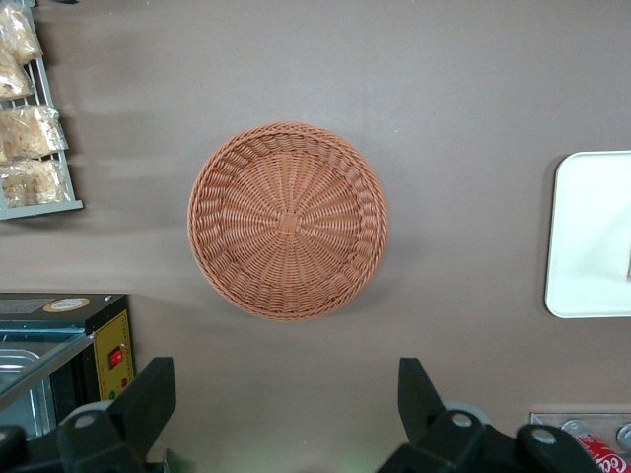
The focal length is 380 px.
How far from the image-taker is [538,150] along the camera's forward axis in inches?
22.87

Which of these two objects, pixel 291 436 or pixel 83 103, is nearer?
pixel 83 103

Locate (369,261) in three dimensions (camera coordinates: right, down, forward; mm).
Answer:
(76, 30, 569)

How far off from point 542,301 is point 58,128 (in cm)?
80.5

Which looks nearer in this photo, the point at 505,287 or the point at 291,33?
the point at 291,33

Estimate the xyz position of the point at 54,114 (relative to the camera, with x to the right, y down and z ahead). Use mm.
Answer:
(-391, -188, 564)

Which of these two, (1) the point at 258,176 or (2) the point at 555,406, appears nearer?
(1) the point at 258,176

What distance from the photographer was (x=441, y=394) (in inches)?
26.06

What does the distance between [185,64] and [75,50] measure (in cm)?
16.8

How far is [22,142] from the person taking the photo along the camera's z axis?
55.1 cm

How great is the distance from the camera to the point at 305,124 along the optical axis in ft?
1.739

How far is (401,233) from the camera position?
0.610 meters

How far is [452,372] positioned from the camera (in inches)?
25.73

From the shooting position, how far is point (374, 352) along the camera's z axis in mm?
650

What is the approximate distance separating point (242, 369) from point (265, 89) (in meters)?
0.463

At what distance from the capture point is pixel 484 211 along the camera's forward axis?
1.971 ft

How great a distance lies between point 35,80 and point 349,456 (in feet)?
2.632
